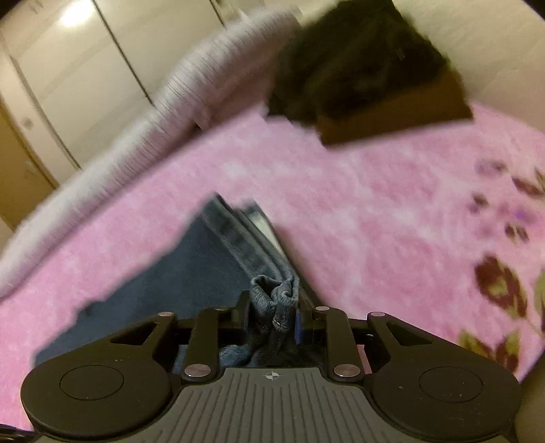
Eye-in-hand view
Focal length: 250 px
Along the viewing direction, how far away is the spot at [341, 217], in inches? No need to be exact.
About 11 in.

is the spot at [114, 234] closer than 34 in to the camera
Yes

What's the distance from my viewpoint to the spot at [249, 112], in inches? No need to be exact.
Approximately 28 in.

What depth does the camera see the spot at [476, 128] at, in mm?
It's roughly 257 mm from the lens.

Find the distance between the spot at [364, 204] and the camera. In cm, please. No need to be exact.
It's 27 cm away.

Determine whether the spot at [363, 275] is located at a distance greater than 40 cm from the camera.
No

